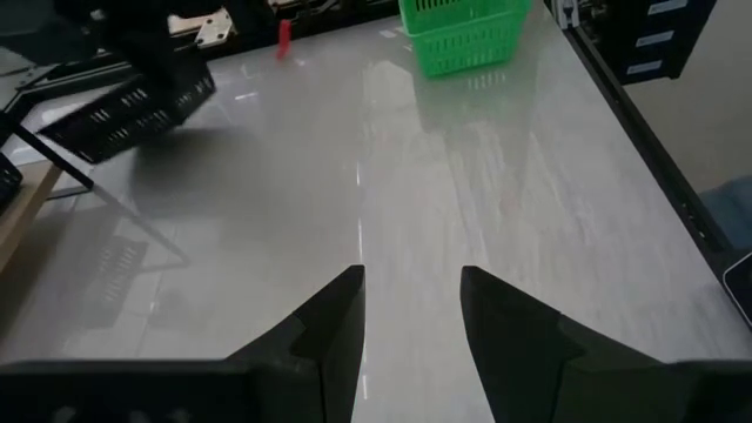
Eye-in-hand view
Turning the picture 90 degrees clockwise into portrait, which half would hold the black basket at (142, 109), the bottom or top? Top
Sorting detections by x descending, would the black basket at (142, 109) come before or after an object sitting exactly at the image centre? After
